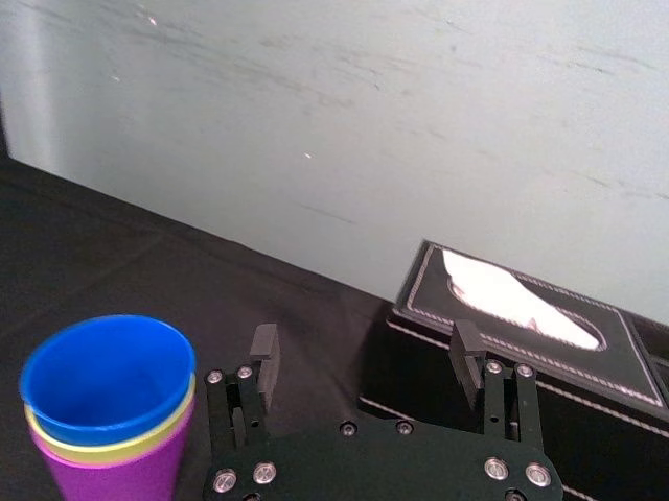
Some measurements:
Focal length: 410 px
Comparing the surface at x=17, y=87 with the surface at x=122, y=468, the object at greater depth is the surface at x=17, y=87.
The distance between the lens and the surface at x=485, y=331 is 26.5 cm.
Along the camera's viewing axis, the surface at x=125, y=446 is 15.4 cm out.
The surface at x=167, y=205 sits 83.6 cm from the camera.
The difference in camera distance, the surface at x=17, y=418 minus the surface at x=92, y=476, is 9.0 cm.
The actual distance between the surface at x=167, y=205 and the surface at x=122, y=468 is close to 75.0 cm.
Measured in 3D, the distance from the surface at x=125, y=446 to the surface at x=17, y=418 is 15.1 cm.
